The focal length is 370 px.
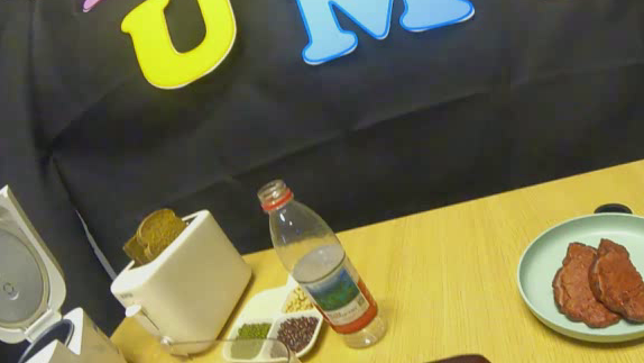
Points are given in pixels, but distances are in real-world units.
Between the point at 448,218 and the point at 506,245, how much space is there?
135mm

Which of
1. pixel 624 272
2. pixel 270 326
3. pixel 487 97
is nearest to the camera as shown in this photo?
pixel 624 272

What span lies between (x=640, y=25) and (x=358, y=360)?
76.6cm

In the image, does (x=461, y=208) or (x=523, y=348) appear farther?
(x=461, y=208)

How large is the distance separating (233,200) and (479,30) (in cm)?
61.4

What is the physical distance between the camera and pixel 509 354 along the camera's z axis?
242 mm

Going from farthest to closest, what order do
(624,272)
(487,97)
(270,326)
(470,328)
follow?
(487,97) > (270,326) > (470,328) > (624,272)

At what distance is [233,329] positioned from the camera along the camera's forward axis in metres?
0.47

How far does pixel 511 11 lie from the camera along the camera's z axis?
0.50m

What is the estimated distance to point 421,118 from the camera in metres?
0.61

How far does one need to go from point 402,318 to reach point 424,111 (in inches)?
15.97

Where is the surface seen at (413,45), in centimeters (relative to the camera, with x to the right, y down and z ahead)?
(14.2, -27.1, 57.2)

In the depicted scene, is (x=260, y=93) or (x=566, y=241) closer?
(x=566, y=241)

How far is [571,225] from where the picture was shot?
320 millimetres

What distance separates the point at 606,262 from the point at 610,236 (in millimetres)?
69

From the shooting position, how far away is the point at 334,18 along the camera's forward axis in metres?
0.60

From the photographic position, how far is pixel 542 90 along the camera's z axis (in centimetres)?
52.1

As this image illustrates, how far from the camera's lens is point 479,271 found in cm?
37.0

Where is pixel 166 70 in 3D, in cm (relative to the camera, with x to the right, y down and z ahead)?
(-35.8, -28.3, 71.5)

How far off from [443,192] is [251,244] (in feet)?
1.44

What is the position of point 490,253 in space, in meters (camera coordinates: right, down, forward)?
(0.200, 0.096, 0.389)

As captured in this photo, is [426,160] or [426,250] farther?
[426,160]

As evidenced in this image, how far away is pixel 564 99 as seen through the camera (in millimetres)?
511
